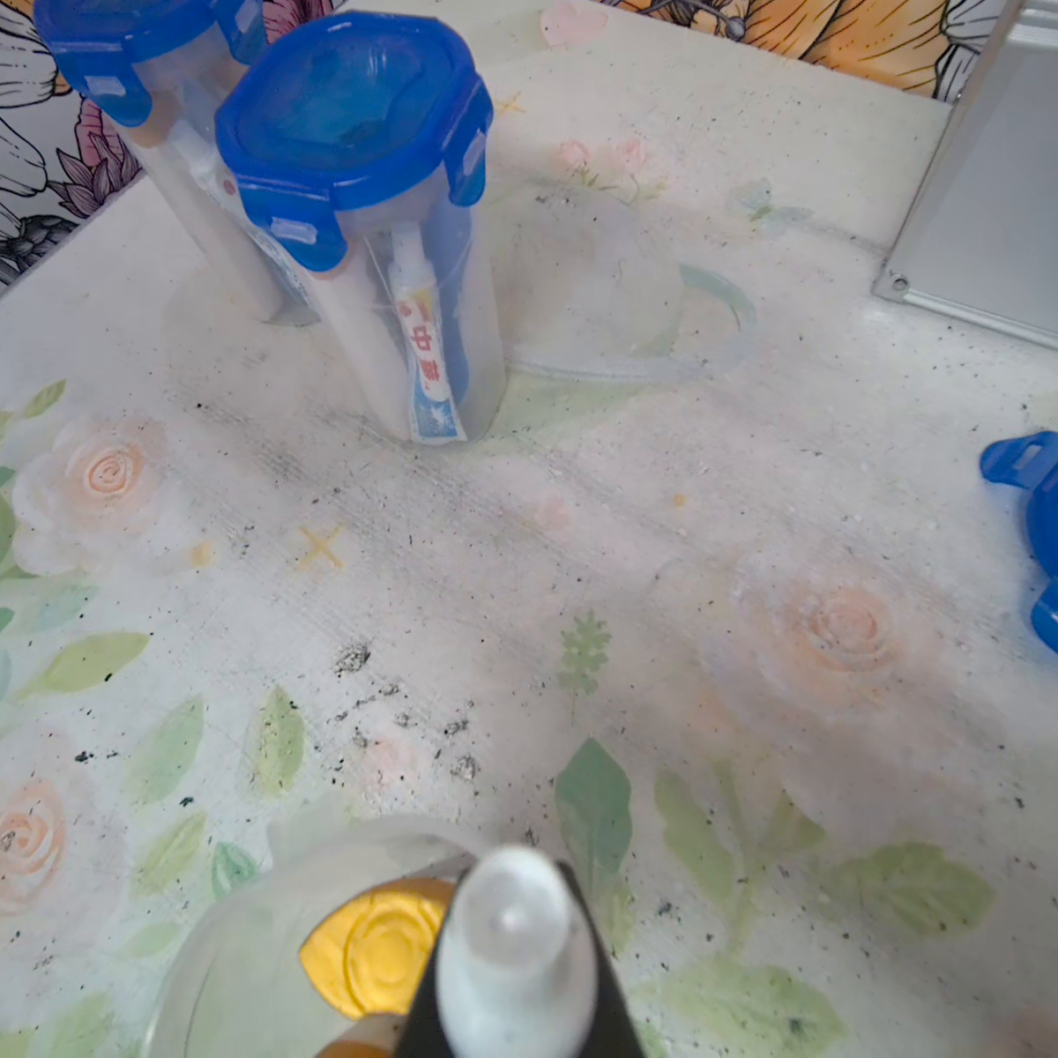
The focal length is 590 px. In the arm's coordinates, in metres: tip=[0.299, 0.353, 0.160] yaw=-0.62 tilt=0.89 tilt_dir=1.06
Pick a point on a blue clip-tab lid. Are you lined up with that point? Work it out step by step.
Blue clip-tab lid: pixel (100, 38)
Spot straight below the gripper: (565, 861)
Error right in the picture ≈ -0.154 m
Error up in the picture ≈ 0.257 m
Picture right, in the arm's axes = (cos(yaw), sin(yaw)) = (cos(-0.62), sin(-0.62)) = (0.814, -0.581)
Picture up, in the arm's axes = (-sin(yaw), cos(yaw)) = (0.581, 0.814)
Move = error right × picture right + error up × picture up = -0.154 × (0.814, -0.581) + 0.257 × (0.581, 0.814) = (0.024, 0.299) m
Goal = tip + move = (0.299, 0.353) + (0.024, 0.299) = (0.323, 0.652) m
Distance to move = √(0.024² + 0.299²) = 0.300 m
Lined up (within 0.02 m)? 0.300 ≥ 0.02, so no
